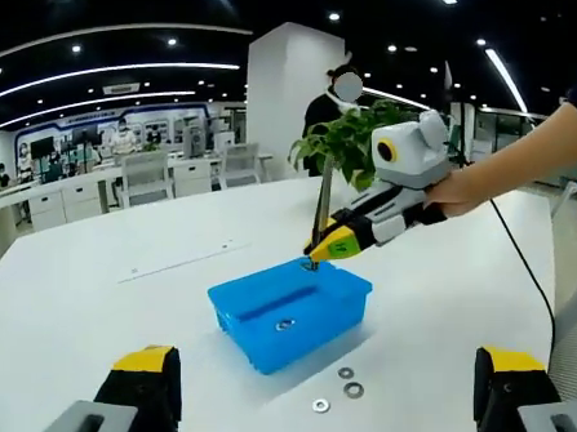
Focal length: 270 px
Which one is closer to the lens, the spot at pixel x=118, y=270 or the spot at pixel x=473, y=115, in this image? The spot at pixel x=118, y=270
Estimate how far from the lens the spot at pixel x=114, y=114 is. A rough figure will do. 4.8m
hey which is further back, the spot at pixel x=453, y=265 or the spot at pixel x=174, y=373 The spot at pixel x=453, y=265
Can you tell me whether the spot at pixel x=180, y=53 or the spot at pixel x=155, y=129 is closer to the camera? The spot at pixel x=180, y=53
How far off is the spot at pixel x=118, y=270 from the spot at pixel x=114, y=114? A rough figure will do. 6.1m
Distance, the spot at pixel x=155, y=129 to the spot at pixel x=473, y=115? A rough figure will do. 6.7m
